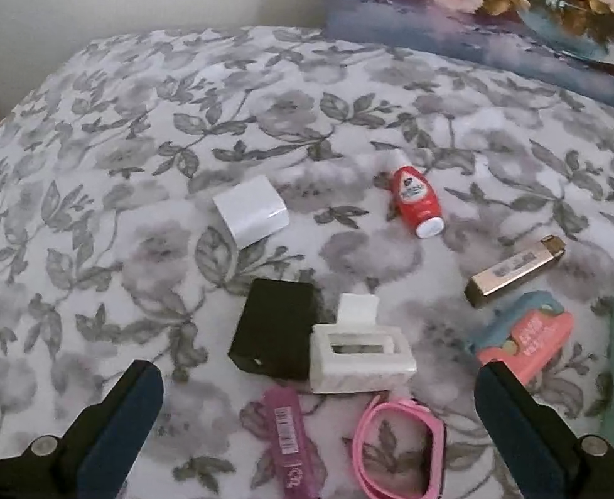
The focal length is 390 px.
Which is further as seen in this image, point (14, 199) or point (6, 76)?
point (6, 76)

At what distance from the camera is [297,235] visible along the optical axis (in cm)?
27.7

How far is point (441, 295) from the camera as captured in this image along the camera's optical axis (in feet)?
0.783

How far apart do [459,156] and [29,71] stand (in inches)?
41.78

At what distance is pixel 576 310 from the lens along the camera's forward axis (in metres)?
0.217

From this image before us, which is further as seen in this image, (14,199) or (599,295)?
(14,199)

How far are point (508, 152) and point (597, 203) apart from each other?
94 millimetres

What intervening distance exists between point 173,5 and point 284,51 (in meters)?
0.279

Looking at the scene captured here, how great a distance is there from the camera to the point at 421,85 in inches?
14.51

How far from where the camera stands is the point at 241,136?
348mm

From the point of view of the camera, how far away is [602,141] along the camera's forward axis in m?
0.305

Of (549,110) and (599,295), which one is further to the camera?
(549,110)

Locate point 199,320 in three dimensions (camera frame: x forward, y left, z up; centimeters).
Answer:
(24.6, 7.2, -4.7)

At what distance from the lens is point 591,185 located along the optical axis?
27.4 centimetres

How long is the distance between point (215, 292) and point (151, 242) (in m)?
0.074

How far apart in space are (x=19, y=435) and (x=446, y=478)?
0.965 feet

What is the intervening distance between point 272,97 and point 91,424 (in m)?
0.365

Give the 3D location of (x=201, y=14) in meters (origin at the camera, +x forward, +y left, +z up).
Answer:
(0.537, 0.176, 0.389)

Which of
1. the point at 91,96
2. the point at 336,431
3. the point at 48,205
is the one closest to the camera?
the point at 336,431

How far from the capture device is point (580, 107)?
0.337 metres

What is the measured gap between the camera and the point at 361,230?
0.273m

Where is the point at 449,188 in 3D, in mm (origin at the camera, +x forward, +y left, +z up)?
(284, -110, 47)

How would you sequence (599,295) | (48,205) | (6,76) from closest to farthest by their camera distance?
(599,295)
(48,205)
(6,76)
